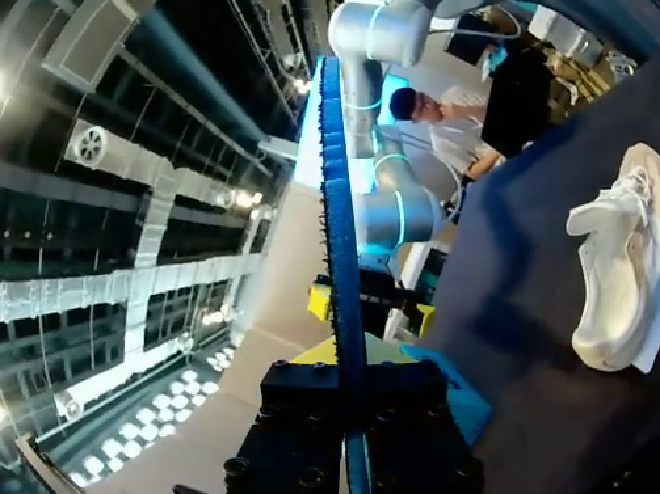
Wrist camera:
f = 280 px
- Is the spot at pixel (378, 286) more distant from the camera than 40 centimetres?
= No
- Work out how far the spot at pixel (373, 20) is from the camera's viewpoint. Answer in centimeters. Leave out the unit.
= 37
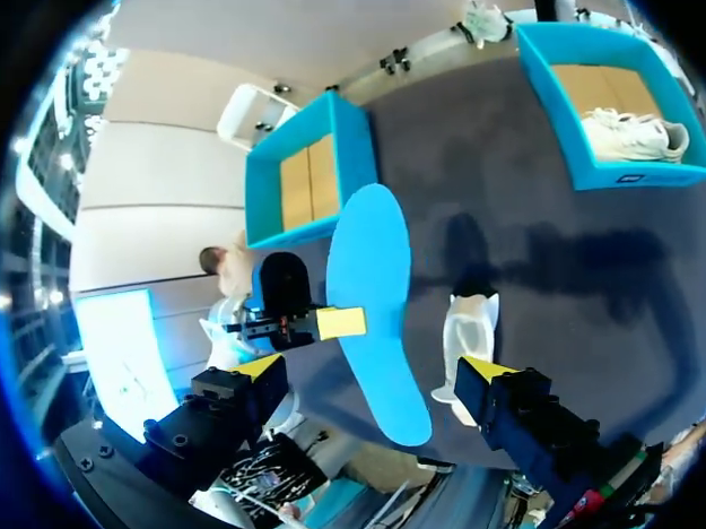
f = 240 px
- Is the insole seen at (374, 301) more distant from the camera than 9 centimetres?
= Yes
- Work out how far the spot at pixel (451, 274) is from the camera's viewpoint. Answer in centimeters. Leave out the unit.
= 44
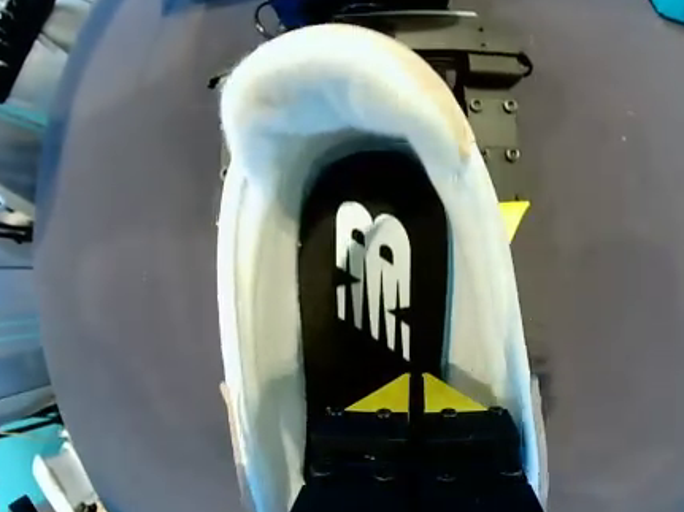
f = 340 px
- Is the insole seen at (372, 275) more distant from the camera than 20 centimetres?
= No
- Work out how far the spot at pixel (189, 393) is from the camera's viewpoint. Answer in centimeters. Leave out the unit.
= 19
